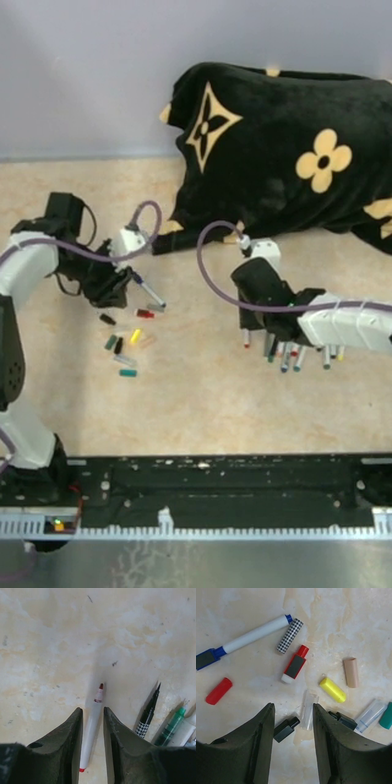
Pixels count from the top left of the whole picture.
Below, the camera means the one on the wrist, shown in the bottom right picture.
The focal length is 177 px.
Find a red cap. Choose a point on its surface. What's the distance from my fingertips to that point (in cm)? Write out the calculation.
Where the fingertips would meet: pixel (293, 709), depth ~ 14.9 cm
Red cap: pixel (219, 691), depth ~ 17.9 cm
Ahead = object depth - fingertip depth = 17.9 - 14.9 = 3.0 cm
Right of the fingertips ~ -7.5 cm
Down from the fingertips ~ -1.4 cm
Distance = sqrt(ahead**2 + right**2 + down**2) = sqrt(3.0**2 + (-7.5)**2 + (-1.4)**2) = 8.2 cm
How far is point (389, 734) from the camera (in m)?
0.216
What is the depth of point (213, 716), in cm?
19.4
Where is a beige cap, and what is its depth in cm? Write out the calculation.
Position in the image: (351, 672)
Edge pixels: (349, 658), (352, 687)
Apparent span = sqrt((352 - 349)**2 + (687 - 658)**2) = 29 px
True span ~ 3.1 cm
Depth = focal length * true span / apparent span = 177 * 3.1 / 29 = 18.9 cm
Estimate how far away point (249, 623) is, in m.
0.172
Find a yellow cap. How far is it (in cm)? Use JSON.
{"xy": [332, 689], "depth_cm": 18.5}
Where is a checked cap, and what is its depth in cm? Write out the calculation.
Position in the image: (289, 635)
Edge pixels: (280, 651), (299, 620)
Apparent span = sqrt((299 - 280)**2 + (651 - 620)**2) = 36 px
True span ~ 3.5 cm
Depth = focal length * true span / apparent span = 177 * 3.5 / 36 = 17.2 cm
